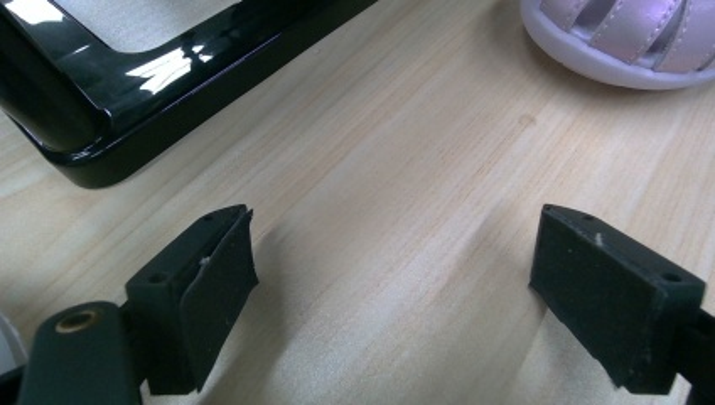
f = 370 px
Kindly provide the distance between the black rack @ <127, 93> and point <597, 311>. Roughly is fine.
14 centimeters
Kindly provide the distance between point <523, 304> and point <98, 130>. Roughly is fine.
13 centimeters
Kindly provide the distance between point <338, 189> and point <619, 255>. Roughly is fine.
7 centimeters
Kindly provide the distance between point <673, 324> and point <388, 132>. Roughly is fine.
9 centimeters
